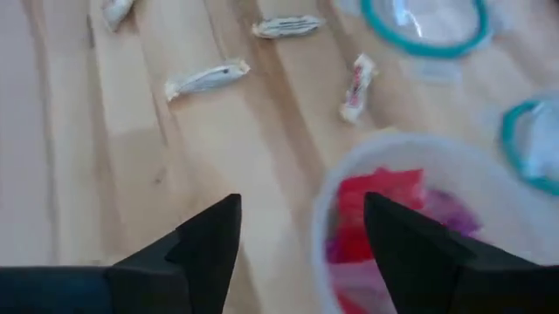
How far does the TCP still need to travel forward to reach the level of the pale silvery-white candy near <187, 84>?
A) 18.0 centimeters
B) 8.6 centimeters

A

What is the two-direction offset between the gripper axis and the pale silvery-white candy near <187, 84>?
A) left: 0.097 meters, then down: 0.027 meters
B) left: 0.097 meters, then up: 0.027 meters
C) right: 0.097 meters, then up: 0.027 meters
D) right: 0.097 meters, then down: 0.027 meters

B

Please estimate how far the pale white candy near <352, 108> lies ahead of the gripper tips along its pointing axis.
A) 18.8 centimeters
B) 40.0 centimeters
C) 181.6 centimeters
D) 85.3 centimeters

A

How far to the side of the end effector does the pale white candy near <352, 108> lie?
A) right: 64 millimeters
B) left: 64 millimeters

A

